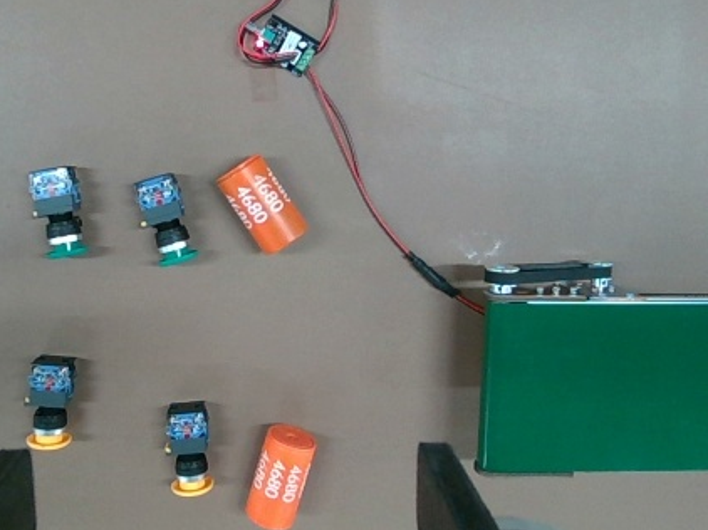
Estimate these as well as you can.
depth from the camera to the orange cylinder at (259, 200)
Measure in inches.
~21.6 in
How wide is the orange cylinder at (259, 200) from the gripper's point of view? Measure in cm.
~4.6 cm
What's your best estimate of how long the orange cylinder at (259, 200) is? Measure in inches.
~3.1 in
